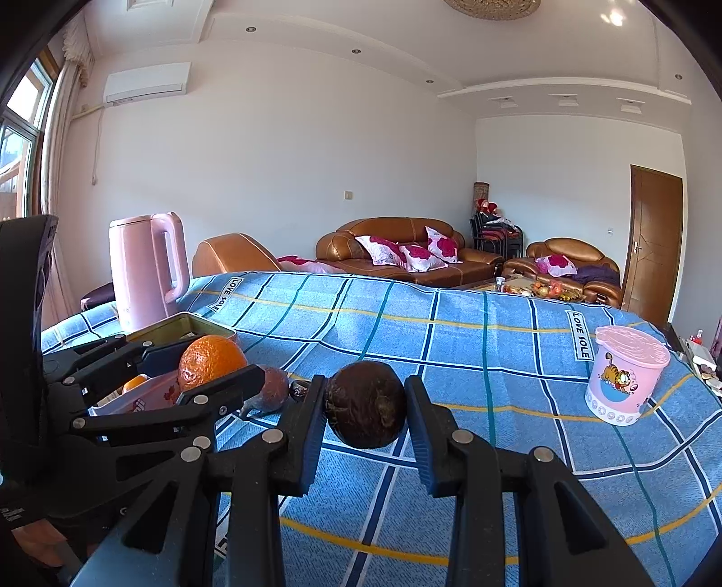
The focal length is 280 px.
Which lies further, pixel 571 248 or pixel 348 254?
pixel 571 248

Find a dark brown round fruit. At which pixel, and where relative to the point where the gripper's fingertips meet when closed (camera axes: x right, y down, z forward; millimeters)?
(367, 405), offset (0, -2, -30)

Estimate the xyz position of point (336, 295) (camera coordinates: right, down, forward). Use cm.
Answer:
(-4.6, -2.5, 45.2)

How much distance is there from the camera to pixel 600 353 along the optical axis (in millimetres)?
210

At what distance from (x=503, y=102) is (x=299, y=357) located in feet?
14.330

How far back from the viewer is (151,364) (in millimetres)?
128

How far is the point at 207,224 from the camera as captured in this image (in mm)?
1981

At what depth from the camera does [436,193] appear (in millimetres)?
3431

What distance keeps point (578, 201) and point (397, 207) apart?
258.9 centimetres

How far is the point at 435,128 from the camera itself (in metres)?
3.135

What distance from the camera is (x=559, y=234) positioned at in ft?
10.073

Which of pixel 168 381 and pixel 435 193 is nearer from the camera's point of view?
pixel 168 381

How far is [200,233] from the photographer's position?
1.969m

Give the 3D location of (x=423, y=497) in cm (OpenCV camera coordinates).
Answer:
(4.1, 12.8, 15.5)

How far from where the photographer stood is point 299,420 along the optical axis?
0.086m

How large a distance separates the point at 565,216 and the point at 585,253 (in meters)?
0.706

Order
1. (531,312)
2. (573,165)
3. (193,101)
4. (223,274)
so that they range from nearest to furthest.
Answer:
(531,312) → (223,274) → (193,101) → (573,165)

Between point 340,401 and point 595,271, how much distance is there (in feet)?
11.469

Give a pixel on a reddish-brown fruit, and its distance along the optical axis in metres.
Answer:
(270, 395), 0.225 metres

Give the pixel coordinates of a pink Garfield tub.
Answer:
(624, 375)
